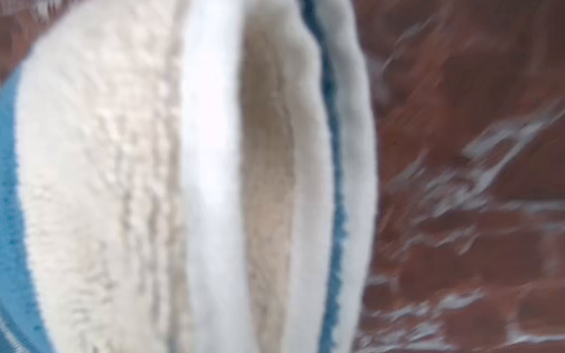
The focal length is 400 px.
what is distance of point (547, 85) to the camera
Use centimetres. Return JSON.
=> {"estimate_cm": 19.3}
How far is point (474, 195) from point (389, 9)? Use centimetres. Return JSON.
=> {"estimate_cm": 8.8}
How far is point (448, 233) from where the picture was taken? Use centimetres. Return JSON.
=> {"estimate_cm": 19.8}
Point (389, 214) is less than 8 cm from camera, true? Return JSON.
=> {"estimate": false}
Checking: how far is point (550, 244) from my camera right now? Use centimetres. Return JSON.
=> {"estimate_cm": 19.5}
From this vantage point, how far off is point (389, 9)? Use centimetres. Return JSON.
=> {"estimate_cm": 19.6}
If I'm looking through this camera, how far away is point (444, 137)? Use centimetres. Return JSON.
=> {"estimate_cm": 19.6}
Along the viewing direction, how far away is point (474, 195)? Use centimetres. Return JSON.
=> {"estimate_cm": 19.6}
